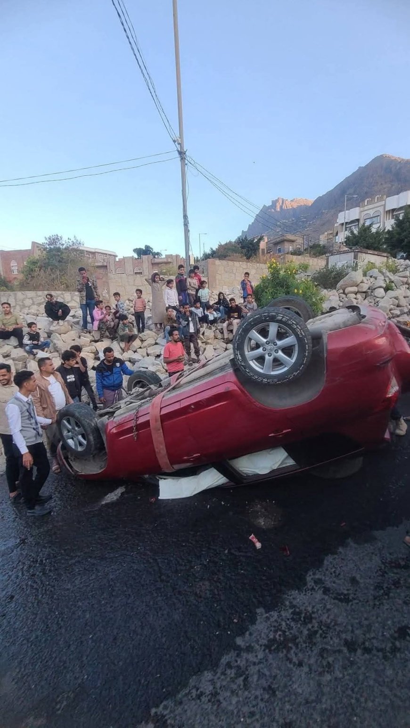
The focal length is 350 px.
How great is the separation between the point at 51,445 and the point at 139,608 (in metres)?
2.89

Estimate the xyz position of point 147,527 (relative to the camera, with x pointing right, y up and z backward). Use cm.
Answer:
(-49, -139, -301)

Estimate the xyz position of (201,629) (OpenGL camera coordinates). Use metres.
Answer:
(-0.02, -1.52, -2.02)

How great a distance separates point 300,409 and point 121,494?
2.14 metres

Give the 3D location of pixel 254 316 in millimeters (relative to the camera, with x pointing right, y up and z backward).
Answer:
(368, 352, -2611)

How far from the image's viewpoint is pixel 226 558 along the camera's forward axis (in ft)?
8.26

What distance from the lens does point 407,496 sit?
2.89 meters

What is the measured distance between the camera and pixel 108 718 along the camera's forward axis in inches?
64.9

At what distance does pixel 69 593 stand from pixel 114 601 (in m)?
0.36

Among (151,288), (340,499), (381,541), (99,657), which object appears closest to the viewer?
(99,657)

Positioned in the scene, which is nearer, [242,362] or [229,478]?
[242,362]

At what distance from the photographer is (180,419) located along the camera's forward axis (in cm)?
289

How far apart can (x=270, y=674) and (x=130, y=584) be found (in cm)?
107

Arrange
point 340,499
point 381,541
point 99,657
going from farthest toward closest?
point 340,499, point 381,541, point 99,657

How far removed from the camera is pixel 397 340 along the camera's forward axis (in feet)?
9.07

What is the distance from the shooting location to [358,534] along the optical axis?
2561 millimetres

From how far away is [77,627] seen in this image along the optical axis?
2141mm

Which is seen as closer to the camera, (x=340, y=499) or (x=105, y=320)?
(x=340, y=499)

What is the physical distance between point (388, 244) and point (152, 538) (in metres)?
33.7

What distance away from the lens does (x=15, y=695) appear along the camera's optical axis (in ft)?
5.99

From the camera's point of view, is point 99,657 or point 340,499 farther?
point 340,499

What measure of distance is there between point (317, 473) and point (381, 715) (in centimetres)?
185

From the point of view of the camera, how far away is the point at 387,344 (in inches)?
96.8
